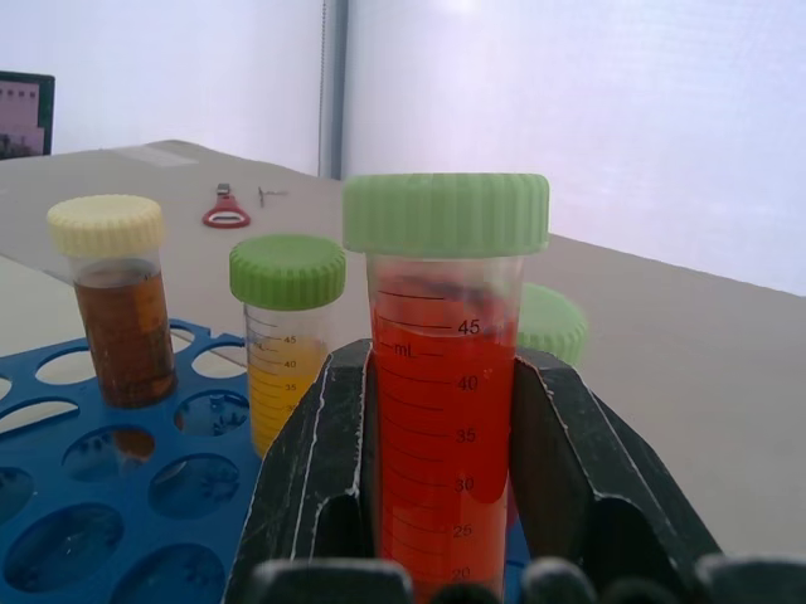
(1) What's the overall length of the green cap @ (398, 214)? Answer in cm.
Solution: 3.1 cm
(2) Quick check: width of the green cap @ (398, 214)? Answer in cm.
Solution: 1.1 cm
